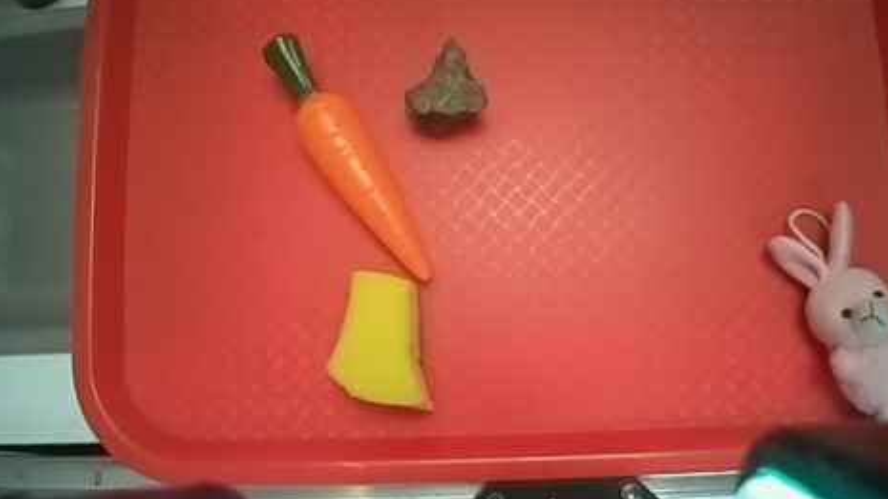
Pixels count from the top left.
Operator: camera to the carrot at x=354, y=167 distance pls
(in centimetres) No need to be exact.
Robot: 28
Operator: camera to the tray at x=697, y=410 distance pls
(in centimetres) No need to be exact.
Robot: 29
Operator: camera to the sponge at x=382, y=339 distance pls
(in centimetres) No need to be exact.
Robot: 26
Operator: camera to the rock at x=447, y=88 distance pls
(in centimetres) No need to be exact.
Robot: 27
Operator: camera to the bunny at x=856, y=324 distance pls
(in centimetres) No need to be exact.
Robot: 27
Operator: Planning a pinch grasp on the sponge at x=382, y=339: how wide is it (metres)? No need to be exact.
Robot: 0.03
